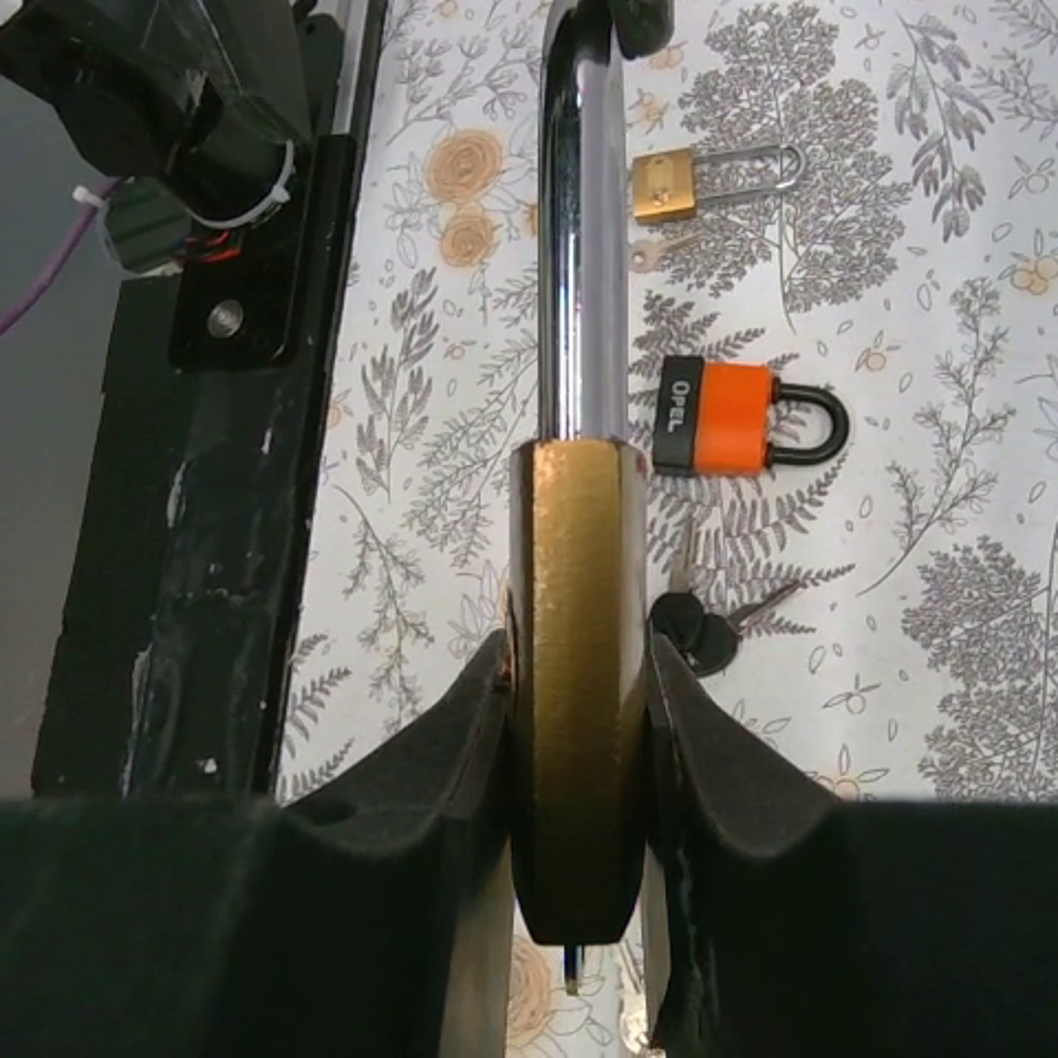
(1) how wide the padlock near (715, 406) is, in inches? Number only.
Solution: 1.6
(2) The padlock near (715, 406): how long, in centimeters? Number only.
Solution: 7.1
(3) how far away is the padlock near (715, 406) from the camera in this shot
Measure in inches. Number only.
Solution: 12.8
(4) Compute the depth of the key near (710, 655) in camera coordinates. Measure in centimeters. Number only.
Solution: 32.1
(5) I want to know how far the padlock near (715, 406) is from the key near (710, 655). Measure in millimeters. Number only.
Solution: 93
